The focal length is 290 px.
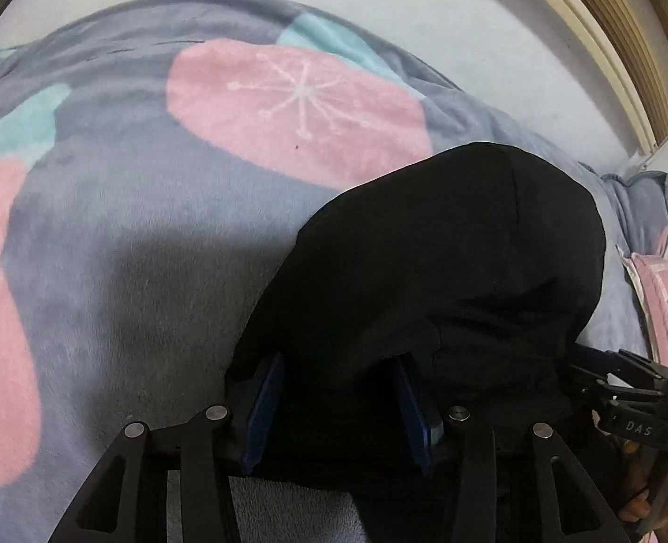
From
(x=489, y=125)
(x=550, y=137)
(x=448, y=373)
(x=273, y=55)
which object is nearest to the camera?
(x=448, y=373)

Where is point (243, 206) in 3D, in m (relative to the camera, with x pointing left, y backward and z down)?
(0.039, -0.116, -0.028)

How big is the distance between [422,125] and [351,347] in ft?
0.613

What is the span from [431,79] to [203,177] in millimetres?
281

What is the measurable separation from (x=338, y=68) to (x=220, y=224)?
6.82 inches

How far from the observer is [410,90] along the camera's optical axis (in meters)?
0.217

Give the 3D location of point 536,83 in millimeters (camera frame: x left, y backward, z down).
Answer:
(-302, -283, -290)

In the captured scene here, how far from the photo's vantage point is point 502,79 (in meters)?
0.290

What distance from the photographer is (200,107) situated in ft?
0.424

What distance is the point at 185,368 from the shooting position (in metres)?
0.084

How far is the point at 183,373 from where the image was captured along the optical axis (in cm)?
8.3

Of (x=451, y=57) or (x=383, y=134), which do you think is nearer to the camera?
(x=383, y=134)

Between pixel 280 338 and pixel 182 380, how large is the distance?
0.038m

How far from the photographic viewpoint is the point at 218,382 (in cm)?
8.8

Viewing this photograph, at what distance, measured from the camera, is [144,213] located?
0.097m

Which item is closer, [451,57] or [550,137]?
[451,57]

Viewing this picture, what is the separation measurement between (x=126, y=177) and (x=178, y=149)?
1.15 inches

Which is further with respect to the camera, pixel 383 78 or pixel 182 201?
pixel 383 78

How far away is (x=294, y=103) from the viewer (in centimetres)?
15.5

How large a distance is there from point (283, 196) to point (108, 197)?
0.081m

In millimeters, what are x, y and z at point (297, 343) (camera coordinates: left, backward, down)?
(13, -95, 24)

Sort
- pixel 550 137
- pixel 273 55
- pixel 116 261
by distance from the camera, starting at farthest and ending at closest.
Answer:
pixel 550 137 > pixel 273 55 > pixel 116 261

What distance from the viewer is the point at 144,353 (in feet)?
0.261
